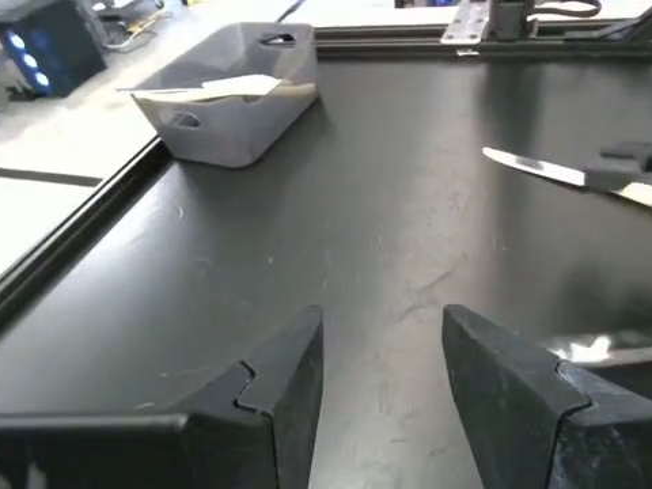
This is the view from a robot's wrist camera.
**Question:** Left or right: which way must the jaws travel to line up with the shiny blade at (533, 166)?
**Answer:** right

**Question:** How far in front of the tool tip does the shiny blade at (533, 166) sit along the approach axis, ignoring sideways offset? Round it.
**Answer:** ~31 cm

